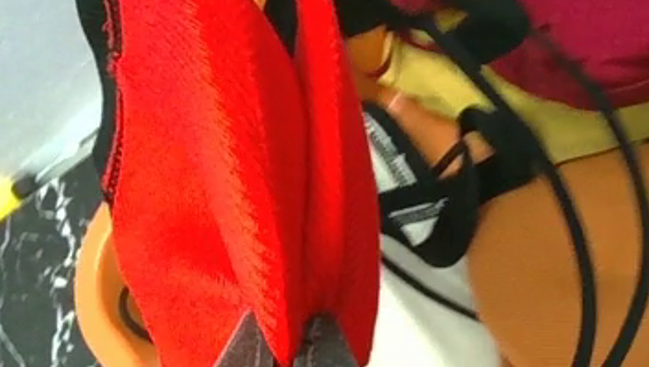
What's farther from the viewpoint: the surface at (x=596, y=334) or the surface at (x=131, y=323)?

The surface at (x=131, y=323)

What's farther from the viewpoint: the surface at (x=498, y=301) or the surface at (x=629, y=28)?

The surface at (x=498, y=301)

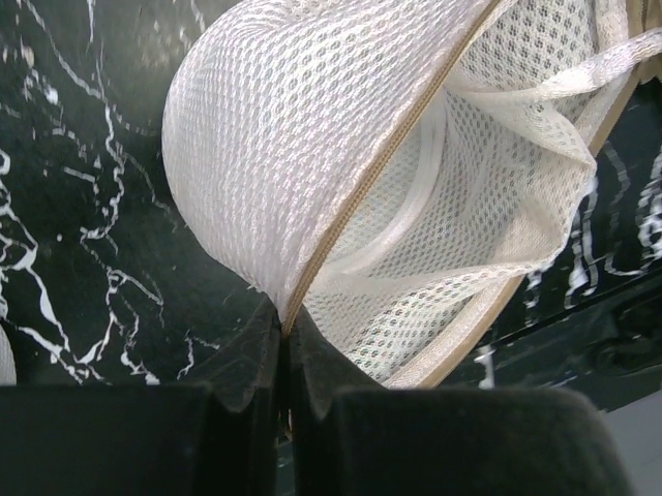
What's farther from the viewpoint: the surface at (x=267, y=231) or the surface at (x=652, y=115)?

The surface at (x=652, y=115)

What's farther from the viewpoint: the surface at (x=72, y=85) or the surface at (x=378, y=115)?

The surface at (x=72, y=85)

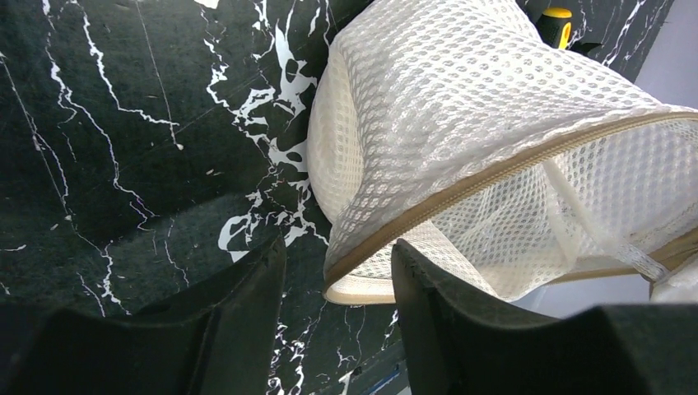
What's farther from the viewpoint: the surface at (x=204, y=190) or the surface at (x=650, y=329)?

The surface at (x=204, y=190)

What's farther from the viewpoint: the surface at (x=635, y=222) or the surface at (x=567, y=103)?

The surface at (x=635, y=222)

